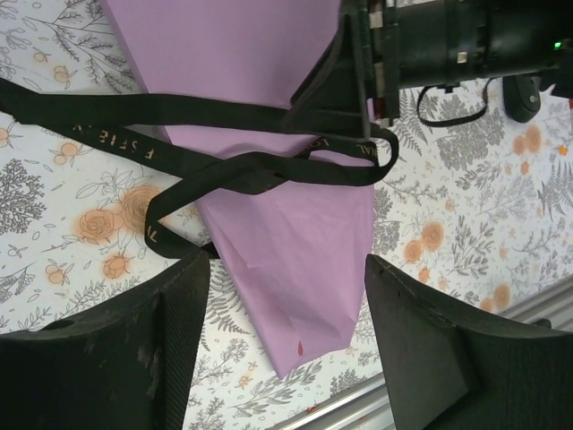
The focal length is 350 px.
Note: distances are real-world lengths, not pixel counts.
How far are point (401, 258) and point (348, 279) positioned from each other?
0.394ft

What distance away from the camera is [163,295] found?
96mm

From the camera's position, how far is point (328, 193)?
36.0 cm

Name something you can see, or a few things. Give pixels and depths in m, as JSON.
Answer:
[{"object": "purple paper", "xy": [300, 242], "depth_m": 0.341}, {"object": "black ribbon", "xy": [223, 170], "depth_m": 0.299}]

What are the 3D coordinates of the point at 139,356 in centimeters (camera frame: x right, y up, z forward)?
(-3.3, -3.2, 8.1)

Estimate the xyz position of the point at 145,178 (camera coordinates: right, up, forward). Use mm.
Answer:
(-126, 34, 319)

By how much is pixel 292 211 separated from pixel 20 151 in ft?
0.765

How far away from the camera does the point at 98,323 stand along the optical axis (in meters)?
0.075

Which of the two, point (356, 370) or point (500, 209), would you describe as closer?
point (356, 370)

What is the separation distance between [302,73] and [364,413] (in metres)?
0.401

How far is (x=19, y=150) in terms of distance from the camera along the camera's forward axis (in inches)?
10.95

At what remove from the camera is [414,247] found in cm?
46.2

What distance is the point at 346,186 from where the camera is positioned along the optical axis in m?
0.370

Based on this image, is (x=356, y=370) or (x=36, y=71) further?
(x=356, y=370)

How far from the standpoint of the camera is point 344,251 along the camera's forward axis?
366 mm

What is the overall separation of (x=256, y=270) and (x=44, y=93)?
0.228m

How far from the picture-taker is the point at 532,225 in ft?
1.888

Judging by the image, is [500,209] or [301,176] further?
[500,209]
